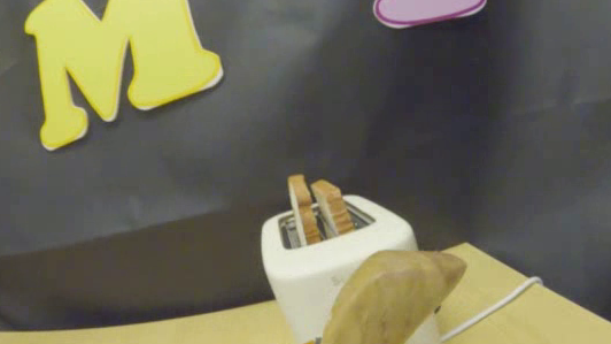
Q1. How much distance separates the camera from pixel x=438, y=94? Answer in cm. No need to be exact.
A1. I'd estimate 46cm.

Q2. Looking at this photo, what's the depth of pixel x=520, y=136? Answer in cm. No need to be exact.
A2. I'd say 46cm.

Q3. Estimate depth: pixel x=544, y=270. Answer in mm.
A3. Roughly 483mm.

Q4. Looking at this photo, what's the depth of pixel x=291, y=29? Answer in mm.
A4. 455mm from the camera.

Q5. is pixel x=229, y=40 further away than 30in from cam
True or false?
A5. False

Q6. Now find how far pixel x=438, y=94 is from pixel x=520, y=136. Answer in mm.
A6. 137mm

